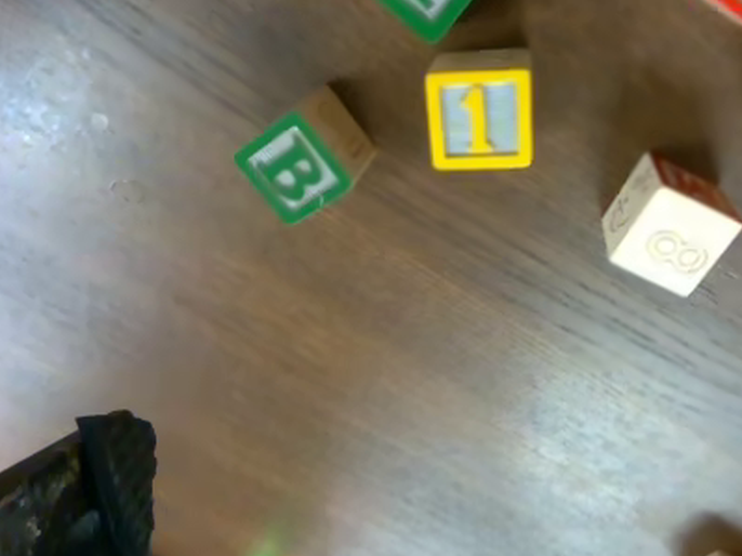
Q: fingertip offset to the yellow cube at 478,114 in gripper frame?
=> Move 0.9 centimeters to the right, 2.4 centimeters up and 10.5 centimeters forward.
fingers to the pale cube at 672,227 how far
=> It measures 11.8 centimeters.
